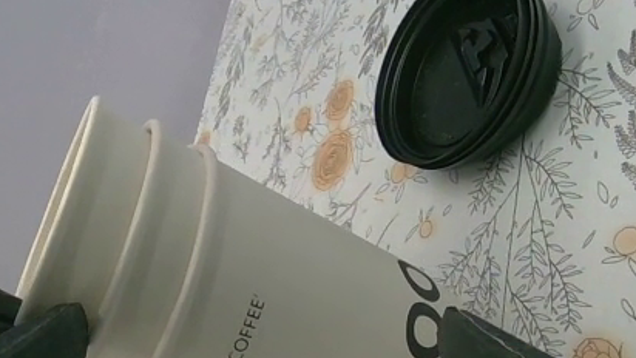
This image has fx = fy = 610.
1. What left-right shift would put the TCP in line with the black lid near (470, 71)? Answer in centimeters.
About 8.9 cm right, I think.
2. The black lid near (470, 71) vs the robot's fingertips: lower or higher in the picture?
The black lid near (470, 71) is higher in the picture.
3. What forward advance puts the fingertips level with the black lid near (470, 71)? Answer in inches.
The black lid near (470, 71) is 5.9 in ahead.
